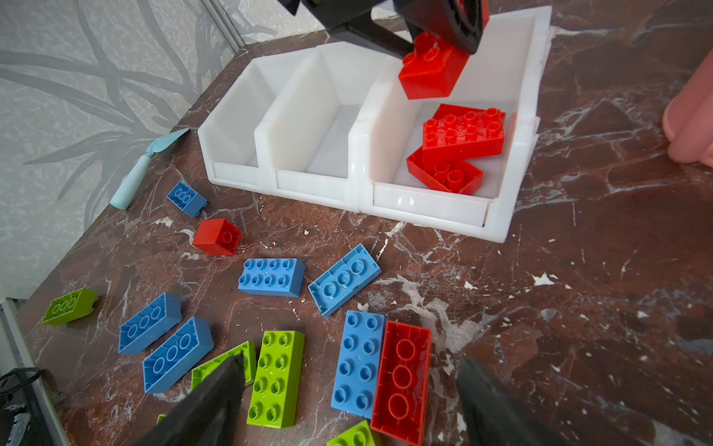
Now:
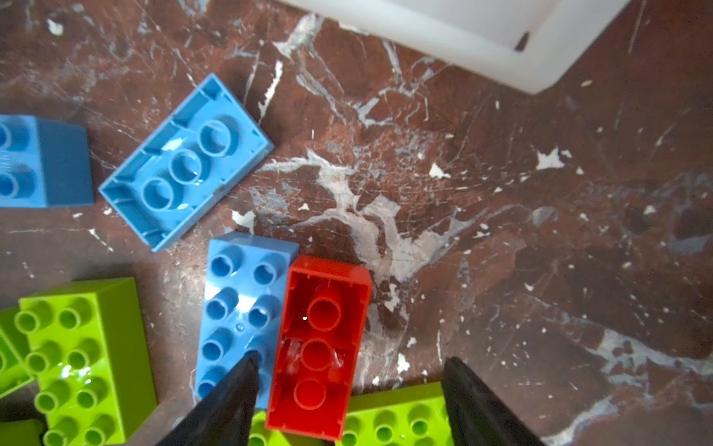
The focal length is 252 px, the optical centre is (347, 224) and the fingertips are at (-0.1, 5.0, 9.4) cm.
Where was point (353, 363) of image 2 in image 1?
[423, 389]
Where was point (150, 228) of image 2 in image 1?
[321, 306]
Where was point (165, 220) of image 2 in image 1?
[328, 303]
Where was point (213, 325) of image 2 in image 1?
[343, 354]
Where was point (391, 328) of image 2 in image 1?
[449, 389]
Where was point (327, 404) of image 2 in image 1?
[409, 417]
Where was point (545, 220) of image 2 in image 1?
[552, 317]
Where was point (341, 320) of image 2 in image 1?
[415, 355]
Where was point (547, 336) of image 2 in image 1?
[590, 419]
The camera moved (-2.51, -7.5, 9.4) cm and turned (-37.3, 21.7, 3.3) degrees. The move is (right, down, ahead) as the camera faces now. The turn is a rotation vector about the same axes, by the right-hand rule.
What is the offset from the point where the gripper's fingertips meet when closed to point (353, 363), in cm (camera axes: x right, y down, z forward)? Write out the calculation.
Same point in image 1: (423, 389)
Lens distortion: small
Corrected for the turn = (423, 389) rotated by (37.3, -21.7, -3.3) degrees = (321, 201)
Shift in y = 201 − 363 = -162 px
Pixels from centre = 201 − 224 = -23 px
Depth = (focal length × move down − pixels from centre × move ahead) ÷ shift = (252 × (-7.5) − (-23) × 9.4) ÷ (-162) = (-1890 − (-216.2)) ÷ (-162) = -1673.8 ÷ (-162) = 10.3 cm
Right of the camera ≈ 0.3 cm
Down from the camera ≈ 5.3 cm
From the fingertips = (right, down, depth) − fingertips = (0.3, 5.3, 10.3) − (-0.1, 5.0, 9.4) = (0.4, 0.3, 0.9) cm
If I closed now, would that point be between the fingertips? maybe
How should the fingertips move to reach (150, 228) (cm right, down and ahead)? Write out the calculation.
Same point in image 1: (321, 306)
Lens distortion: small, but non-square pixels can throw off triangulation
Estimated depth ≈ 10.7 cm
Right of the camera = (x − centre x) × depth ÷ focal length = (150 − 347) × 10.7 ÷ 252 = -8.4 cm
Down from the camera = (y − centre y) × depth ÷ focal length = (228 − 224) × 10.7 ÷ 252 = 0.2 cm
From the fingertips = (right, down, depth) − fingertips = (-8.4, 0.2, 10.7) − (-0.1, 5.0, 9.4) = (-8.3, -4.8, 1.3) cm
If I closed now, would that point be between the fingertips? no
